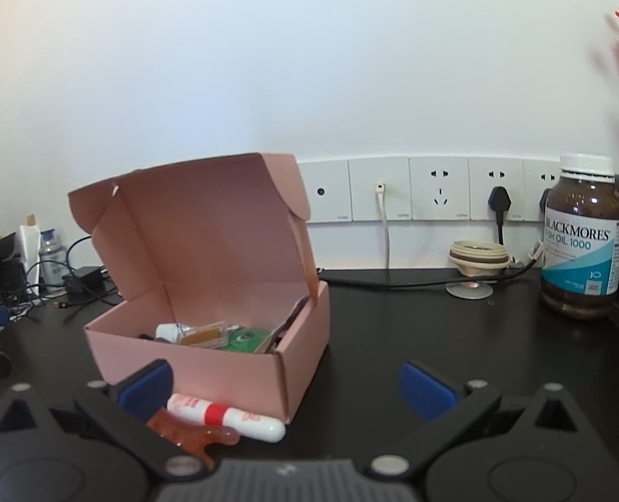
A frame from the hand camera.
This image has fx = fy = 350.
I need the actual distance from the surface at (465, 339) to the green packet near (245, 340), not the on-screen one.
7.6 inches
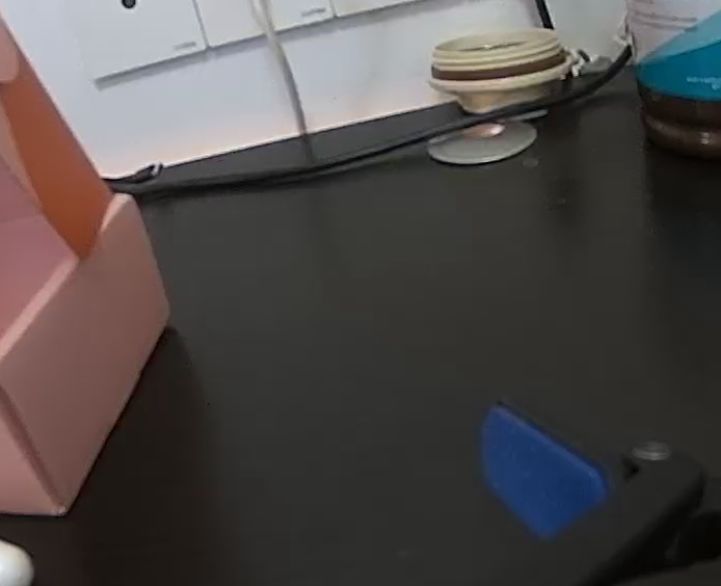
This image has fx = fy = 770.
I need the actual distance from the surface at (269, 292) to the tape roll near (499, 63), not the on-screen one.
7.8 inches
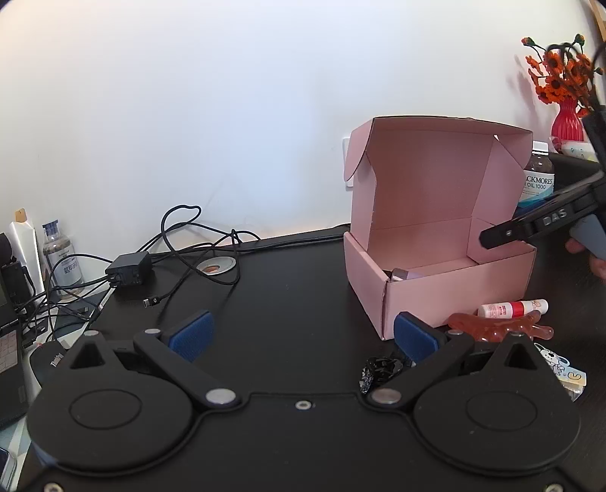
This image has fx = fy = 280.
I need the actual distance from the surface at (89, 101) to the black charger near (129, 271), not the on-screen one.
13.0 inches
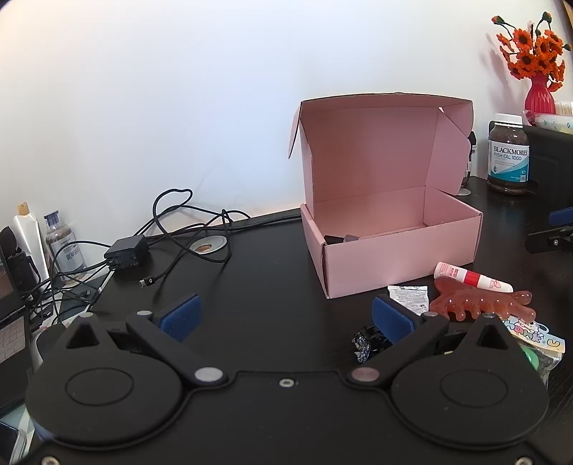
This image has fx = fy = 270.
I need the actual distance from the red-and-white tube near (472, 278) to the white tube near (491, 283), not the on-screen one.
0.8 inches
